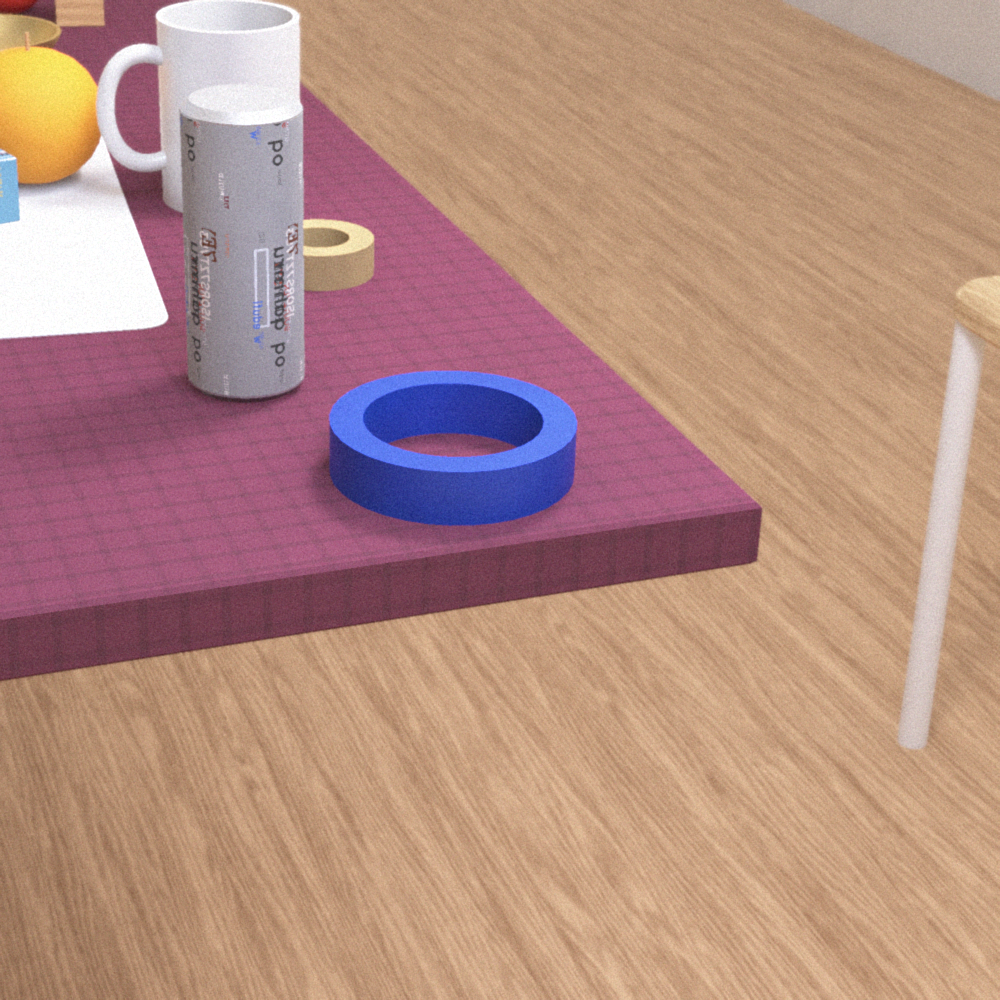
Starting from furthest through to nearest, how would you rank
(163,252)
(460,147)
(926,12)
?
(926,12), (460,147), (163,252)

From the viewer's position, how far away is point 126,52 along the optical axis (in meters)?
1.151

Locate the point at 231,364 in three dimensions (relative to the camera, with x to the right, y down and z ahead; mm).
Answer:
(-120, -60, 939)

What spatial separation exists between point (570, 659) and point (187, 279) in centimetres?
124.4

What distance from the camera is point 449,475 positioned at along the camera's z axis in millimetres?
839

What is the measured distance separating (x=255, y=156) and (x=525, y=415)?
0.159 m

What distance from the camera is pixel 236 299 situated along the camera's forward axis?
3.036ft

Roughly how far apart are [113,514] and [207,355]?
0.120m

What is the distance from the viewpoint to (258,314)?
36.62 inches

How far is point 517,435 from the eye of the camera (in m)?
0.917

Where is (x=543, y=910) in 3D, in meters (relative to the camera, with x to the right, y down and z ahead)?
(0.036, 0.343, 1.764)

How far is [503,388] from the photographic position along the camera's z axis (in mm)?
916

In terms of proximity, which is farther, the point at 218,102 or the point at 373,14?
the point at 373,14

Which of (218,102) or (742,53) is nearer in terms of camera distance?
(218,102)

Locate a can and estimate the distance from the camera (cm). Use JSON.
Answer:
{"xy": [243, 241], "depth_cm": 91.4}

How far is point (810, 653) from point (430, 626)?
392mm

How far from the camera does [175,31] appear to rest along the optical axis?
114.2 cm

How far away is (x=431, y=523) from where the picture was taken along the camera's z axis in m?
0.850
